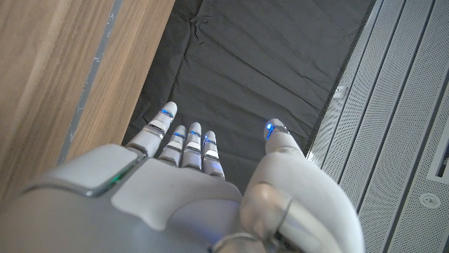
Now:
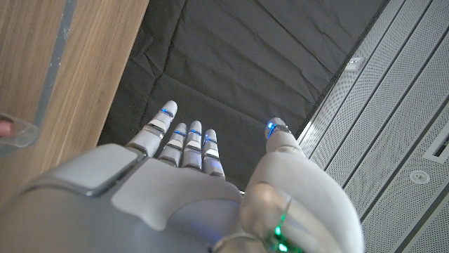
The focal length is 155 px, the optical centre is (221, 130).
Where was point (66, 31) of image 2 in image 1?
[72, 135]
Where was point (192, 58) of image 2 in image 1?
[187, 115]
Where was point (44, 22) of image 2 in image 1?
[53, 138]
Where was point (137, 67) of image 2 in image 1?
[135, 130]
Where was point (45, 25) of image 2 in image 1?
[54, 139]
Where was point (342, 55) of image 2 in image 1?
[325, 93]
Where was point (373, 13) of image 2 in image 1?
[344, 55]
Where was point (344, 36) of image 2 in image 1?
[323, 77]
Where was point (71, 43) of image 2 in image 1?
[76, 141]
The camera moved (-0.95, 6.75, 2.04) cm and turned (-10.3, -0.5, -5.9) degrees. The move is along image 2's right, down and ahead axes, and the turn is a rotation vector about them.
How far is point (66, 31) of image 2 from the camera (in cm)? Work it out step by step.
In image 1: (72, 135)
Lens distortion: small, but non-square pixels can throw off triangulation
Estimated depth: about 21.6 cm
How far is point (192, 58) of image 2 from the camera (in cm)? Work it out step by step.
In image 1: (187, 115)
Lens distortion: small, but non-square pixels can throw off triangulation
Estimated depth: about 58.3 cm
